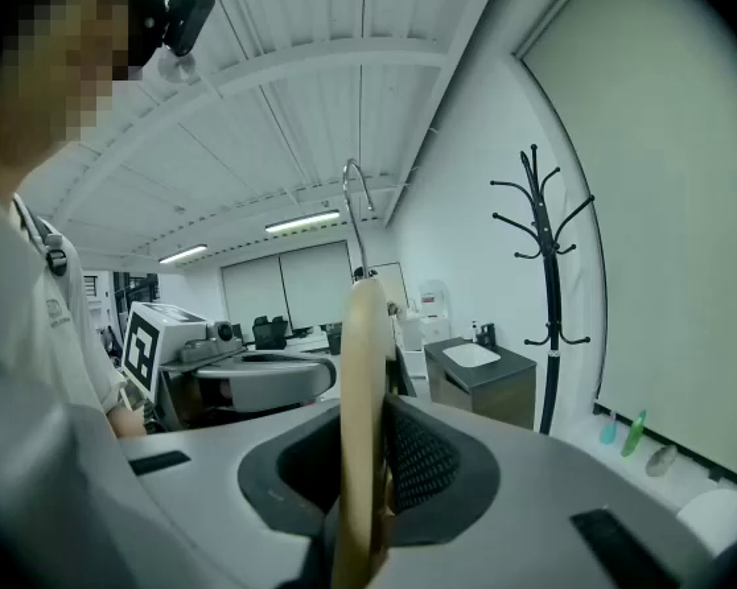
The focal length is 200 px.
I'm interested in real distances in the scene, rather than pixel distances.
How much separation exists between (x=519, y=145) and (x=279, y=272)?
4693 mm

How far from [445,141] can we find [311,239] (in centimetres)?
346.3

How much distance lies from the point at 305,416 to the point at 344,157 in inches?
104.83

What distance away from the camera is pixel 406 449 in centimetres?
7.6

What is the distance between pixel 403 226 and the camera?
3431mm

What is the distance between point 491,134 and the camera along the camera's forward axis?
939 millimetres

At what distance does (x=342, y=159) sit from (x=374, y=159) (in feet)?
1.32

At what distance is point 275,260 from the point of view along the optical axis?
4426mm

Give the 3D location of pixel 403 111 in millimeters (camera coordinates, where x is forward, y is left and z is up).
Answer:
(1470, -322, 1718)

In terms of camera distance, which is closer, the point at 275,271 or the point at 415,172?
the point at 415,172

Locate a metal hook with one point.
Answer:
(359, 246)

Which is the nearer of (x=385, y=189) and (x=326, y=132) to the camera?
(x=326, y=132)

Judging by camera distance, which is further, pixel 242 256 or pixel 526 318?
pixel 242 256

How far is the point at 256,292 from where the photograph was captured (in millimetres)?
4440

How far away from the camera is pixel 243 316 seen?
443.5 centimetres

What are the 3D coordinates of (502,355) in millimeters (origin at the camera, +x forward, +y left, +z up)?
(1145, -889, -408)

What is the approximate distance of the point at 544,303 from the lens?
0.86 metres

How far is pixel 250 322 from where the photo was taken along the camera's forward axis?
4445 mm
